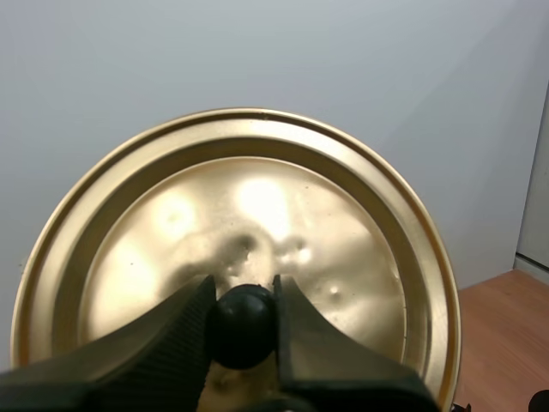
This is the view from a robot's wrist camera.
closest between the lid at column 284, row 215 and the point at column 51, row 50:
The lid at column 284, row 215
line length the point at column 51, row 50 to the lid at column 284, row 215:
14.0 inches
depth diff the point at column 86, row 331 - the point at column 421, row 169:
-17.4 inches
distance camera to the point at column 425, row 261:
5.7 inches
